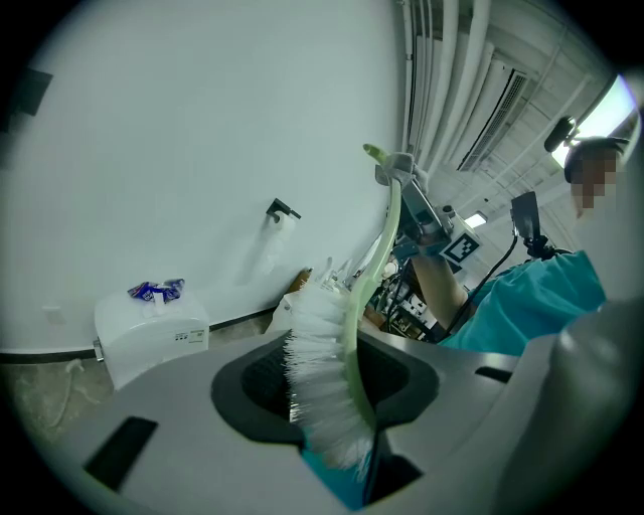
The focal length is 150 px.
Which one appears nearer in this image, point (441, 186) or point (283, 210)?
point (283, 210)

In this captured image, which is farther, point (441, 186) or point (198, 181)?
point (441, 186)

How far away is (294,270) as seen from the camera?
1537mm

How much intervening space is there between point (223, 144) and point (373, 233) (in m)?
3.787

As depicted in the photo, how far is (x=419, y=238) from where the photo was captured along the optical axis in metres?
0.250

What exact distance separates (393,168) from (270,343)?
24.4cm

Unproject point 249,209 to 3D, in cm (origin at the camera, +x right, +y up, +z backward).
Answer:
(-35.4, 22.9, -68.2)

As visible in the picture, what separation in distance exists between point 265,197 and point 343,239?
5.189ft

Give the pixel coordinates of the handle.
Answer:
(387, 236)

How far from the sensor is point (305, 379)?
0.281 feet

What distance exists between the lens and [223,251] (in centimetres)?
70.9

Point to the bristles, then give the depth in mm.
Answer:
(320, 375), 86 mm

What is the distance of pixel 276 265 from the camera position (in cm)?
120.6

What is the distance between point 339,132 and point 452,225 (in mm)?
906

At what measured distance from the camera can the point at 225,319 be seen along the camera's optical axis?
1081 millimetres

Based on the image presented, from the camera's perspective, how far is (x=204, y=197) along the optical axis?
0.475 metres

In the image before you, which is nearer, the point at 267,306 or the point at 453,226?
the point at 453,226

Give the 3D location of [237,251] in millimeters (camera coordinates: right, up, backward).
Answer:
(-470, 26, -791)

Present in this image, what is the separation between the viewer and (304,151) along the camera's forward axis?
698mm
